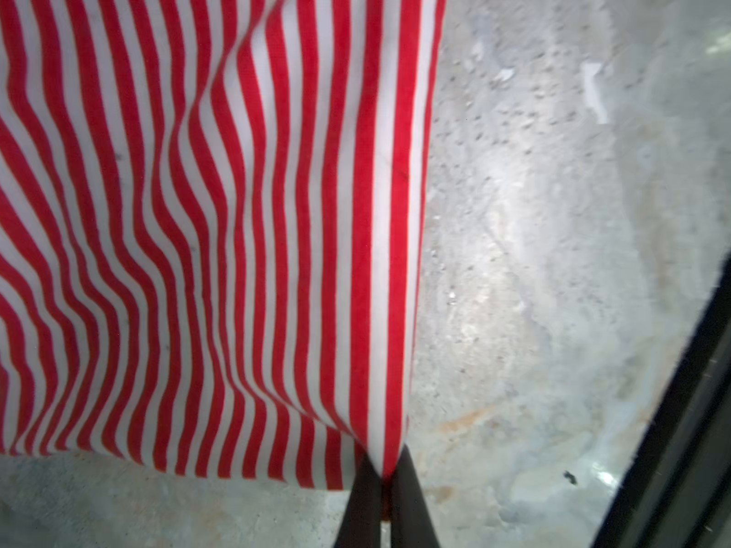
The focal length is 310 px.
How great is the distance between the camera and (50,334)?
0.444 ft

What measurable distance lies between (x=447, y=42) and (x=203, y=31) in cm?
8.3

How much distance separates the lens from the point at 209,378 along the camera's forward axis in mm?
136

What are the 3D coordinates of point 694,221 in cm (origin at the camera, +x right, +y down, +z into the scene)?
(14.0, -2.1, 12.2)

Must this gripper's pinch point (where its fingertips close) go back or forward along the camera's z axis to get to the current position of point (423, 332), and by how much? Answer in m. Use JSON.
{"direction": "forward", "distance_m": 0.041}

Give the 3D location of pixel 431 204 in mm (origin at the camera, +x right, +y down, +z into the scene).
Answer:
(27, -26, 122)

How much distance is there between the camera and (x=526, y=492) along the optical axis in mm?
158

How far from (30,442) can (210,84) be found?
16.6 centimetres

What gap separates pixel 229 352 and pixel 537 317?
133mm

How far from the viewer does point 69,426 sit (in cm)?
14.3

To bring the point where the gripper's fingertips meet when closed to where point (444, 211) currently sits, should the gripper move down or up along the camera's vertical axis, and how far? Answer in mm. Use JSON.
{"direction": "up", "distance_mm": 75}

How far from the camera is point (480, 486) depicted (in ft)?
0.514

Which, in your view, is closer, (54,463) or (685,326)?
(685,326)

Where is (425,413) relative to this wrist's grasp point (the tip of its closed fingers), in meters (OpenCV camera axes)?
(0.023, 0.012, 0.051)

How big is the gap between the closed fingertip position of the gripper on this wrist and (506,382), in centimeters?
7.7

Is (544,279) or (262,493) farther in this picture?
(262,493)

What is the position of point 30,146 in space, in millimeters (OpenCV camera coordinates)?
(-119, -42, 117)

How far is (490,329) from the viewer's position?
13.5cm

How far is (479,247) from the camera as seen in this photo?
0.126 meters

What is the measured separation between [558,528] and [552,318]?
4.77 inches

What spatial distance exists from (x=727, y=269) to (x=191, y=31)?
23.1 cm

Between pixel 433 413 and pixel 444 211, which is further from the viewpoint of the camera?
pixel 433 413

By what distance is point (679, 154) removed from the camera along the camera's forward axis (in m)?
0.116

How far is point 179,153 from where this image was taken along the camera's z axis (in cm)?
11.4

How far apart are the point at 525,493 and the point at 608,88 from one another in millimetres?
181
